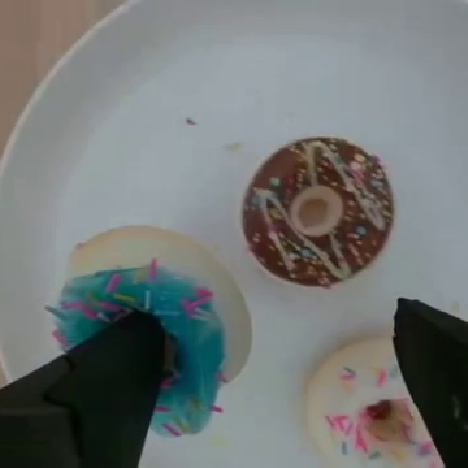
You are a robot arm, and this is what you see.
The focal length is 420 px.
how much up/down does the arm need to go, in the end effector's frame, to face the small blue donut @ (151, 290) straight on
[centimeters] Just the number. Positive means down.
-1.5
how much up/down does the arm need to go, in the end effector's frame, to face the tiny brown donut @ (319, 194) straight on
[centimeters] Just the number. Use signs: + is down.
-2.4
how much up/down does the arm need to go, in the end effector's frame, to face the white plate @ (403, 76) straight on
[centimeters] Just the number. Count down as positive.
-5.8
